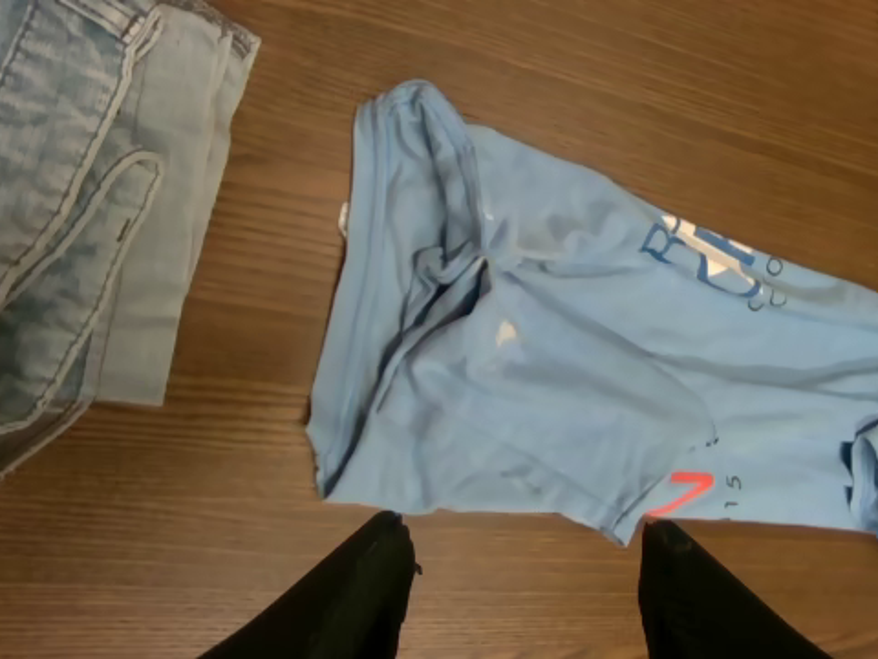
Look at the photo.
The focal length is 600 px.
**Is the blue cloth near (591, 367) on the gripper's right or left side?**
Right

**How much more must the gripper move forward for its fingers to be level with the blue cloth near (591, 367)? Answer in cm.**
27.5 centimetres

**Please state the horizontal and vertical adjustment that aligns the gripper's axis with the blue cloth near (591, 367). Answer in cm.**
4.3 centimetres to the right; 12.4 centimetres down

